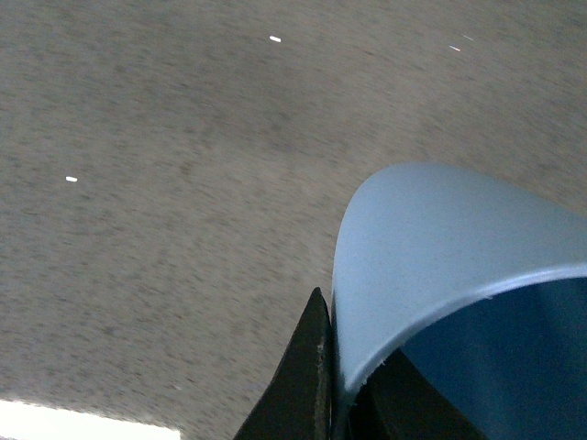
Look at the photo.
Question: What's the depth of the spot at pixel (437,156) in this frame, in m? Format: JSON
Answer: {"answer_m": 0.291}

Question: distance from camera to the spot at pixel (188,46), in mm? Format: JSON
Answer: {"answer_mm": 297}

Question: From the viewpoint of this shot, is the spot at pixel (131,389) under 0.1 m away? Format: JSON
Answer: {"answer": false}

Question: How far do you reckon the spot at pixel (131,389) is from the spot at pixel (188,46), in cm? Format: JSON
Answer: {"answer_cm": 27.0}

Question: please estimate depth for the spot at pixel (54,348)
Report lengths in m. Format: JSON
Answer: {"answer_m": 0.267}

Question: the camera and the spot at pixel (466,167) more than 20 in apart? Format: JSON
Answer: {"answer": false}

